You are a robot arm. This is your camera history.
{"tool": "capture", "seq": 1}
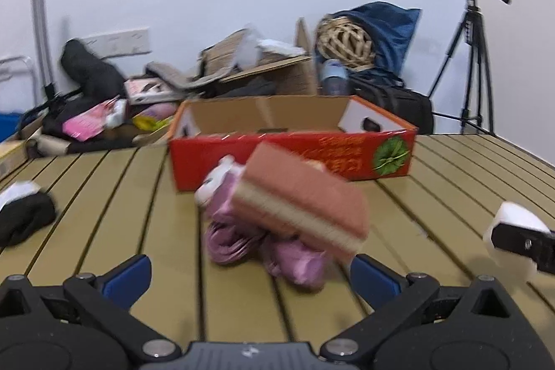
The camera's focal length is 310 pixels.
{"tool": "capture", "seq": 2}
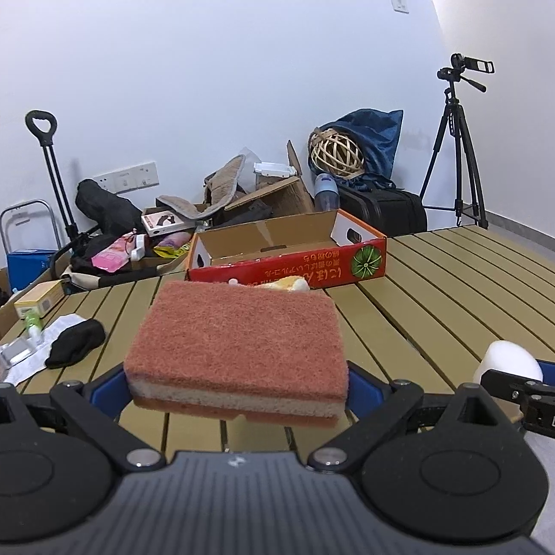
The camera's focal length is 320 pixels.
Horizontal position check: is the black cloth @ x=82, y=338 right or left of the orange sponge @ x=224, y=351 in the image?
Left.
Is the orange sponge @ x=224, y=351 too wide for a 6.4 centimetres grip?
Yes.
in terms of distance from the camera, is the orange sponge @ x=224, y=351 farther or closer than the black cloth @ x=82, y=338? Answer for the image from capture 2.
Closer.
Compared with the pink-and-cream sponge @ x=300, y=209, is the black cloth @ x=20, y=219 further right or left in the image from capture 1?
Left.
